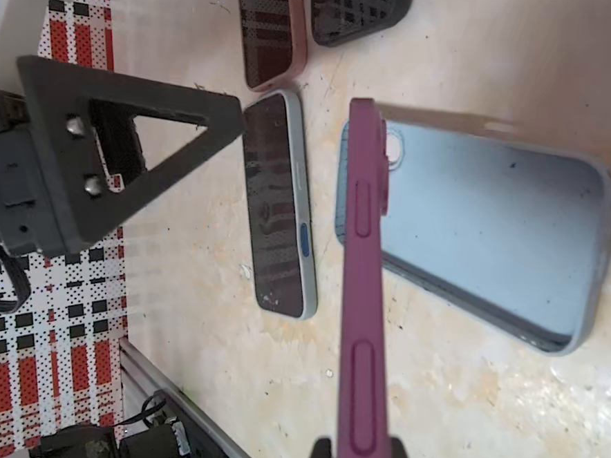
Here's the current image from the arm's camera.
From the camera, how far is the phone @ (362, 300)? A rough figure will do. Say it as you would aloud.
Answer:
Three inches
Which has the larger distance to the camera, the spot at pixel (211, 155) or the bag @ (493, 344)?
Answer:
Bag not found
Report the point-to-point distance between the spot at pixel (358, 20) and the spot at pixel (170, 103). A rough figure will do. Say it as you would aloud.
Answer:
Five inches
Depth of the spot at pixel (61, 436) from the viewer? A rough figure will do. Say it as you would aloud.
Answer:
Nineteen inches
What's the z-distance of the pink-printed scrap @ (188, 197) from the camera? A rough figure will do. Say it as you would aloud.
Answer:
Not in view
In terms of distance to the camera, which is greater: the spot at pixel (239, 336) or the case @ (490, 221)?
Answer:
The spot at pixel (239, 336)
